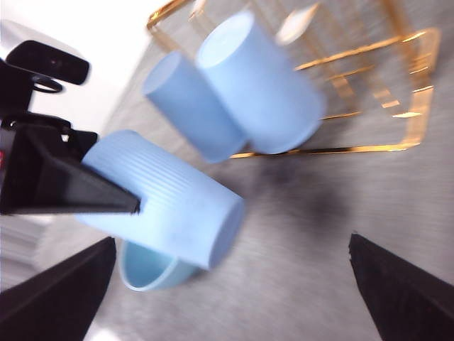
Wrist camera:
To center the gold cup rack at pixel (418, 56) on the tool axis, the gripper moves 15.5cm right and 6.3cm up.
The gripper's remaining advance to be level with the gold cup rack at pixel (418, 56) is 17.9cm.
